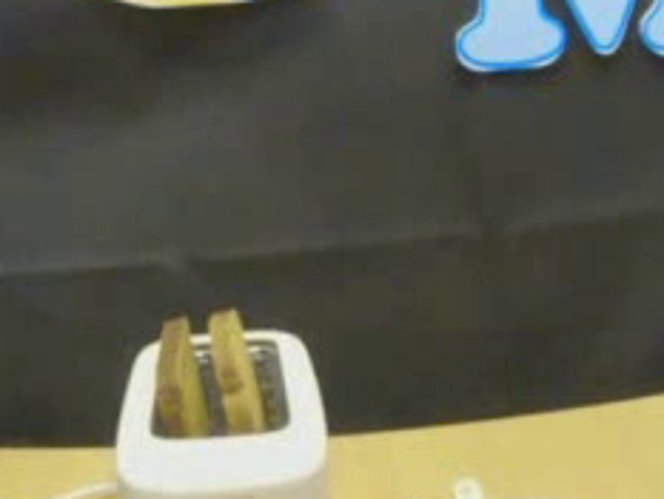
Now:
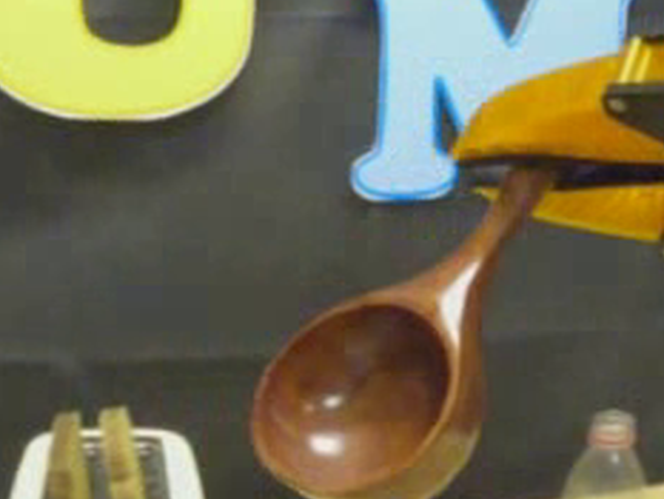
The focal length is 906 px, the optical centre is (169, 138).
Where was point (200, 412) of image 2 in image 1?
[322, 306]
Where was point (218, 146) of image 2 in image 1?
[314, 23]
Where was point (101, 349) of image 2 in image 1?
[209, 246]
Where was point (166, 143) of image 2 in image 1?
[260, 24]
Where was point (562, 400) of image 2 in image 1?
out of view
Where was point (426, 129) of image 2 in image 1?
out of view
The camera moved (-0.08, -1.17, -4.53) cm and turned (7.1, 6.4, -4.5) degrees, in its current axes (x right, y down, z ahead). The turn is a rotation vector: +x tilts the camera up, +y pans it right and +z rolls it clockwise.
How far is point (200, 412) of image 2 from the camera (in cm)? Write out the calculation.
Match in image 1: (322, 306)
Lens distortion: too large to triangulate
Depth ≈ 95.2 cm
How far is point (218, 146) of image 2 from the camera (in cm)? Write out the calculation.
Match in image 1: (314, 23)
Lens distortion: too large to triangulate
Depth ≈ 95.9 cm
